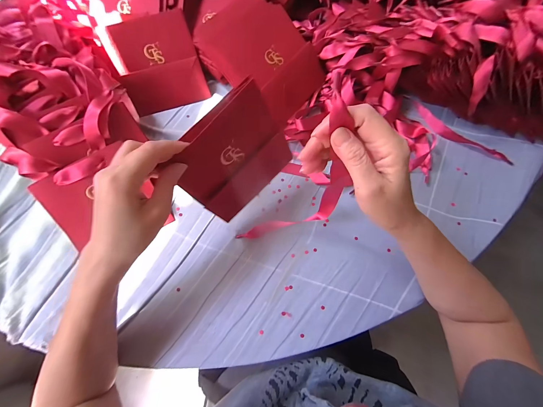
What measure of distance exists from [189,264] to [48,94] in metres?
0.308

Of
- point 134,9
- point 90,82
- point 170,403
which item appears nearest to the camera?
point 90,82

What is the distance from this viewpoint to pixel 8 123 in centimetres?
30.1

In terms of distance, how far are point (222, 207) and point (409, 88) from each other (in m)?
0.380

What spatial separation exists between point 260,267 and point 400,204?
0.211 meters

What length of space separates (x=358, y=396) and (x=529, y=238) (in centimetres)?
152.2

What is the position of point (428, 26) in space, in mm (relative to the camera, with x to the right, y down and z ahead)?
(244, -276, 363)

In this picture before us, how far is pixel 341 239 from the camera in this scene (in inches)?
13.83

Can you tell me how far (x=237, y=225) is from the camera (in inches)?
14.14

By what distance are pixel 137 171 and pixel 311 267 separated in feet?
0.829

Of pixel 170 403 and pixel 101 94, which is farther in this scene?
pixel 170 403

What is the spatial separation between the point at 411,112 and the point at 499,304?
32.2 centimetres

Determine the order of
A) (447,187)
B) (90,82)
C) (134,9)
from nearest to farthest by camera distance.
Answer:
1. (90,82)
2. (447,187)
3. (134,9)

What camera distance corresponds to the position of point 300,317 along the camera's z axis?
314mm

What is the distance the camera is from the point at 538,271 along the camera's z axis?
116.4 cm

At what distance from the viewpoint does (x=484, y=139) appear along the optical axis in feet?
1.325

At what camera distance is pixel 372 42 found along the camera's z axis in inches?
14.94

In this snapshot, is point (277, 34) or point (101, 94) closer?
point (101, 94)

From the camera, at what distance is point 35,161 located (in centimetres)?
31.0

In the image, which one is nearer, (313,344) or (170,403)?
(313,344)

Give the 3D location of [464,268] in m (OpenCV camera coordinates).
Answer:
(0.213, 0.072, 0.258)

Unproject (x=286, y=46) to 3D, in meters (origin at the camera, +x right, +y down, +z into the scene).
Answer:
(0.025, -0.265, 0.391)

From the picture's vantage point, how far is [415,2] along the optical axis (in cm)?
39.4
